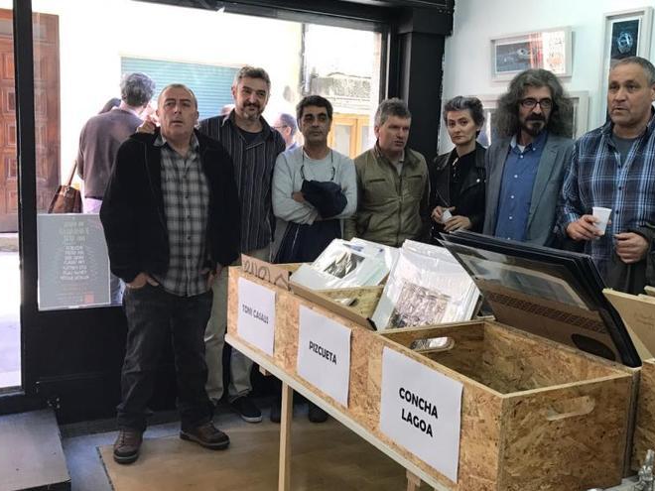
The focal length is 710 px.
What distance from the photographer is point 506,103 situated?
106 inches

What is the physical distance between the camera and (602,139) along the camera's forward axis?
2377 millimetres

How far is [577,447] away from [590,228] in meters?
1.22

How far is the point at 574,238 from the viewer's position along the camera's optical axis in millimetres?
2392

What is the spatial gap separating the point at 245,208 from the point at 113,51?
2.91 ft

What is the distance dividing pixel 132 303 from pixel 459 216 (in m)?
1.39

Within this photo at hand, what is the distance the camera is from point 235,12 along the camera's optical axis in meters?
3.37

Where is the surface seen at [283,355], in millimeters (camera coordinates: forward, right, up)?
(1924, -119, -298)

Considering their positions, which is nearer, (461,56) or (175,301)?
(175,301)

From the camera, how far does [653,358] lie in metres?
1.31

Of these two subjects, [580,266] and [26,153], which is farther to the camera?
[26,153]

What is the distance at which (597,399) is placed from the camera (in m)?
1.22

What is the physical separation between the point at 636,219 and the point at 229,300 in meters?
1.34

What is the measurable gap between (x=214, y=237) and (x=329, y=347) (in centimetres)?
138

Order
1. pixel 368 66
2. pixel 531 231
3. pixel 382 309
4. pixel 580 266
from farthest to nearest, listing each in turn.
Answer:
1. pixel 368 66
2. pixel 531 231
3. pixel 382 309
4. pixel 580 266

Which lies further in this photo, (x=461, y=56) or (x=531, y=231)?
(x=461, y=56)

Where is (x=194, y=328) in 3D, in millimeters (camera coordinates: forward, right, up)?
(3015, -560, -351)

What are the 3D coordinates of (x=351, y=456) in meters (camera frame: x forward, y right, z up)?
(2.97, 0.10, -0.89)

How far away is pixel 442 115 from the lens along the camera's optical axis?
146 inches

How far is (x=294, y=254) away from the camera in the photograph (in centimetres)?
310

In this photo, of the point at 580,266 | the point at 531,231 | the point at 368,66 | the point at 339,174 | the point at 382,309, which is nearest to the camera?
the point at 580,266

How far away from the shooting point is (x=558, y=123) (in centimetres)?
263

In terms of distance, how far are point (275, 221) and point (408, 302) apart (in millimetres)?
1534
